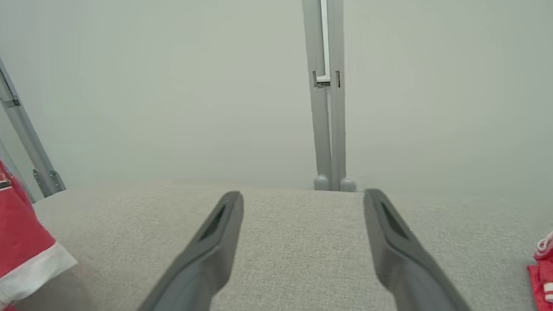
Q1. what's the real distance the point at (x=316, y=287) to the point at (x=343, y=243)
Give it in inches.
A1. From the point at (x=316, y=287) to the point at (x=343, y=243) it is 2.8 inches.

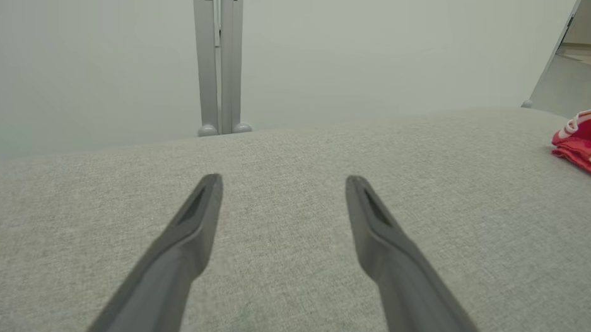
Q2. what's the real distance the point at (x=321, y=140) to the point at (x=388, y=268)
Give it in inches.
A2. From the point at (x=321, y=140) to the point at (x=388, y=268) it is 9.9 inches.

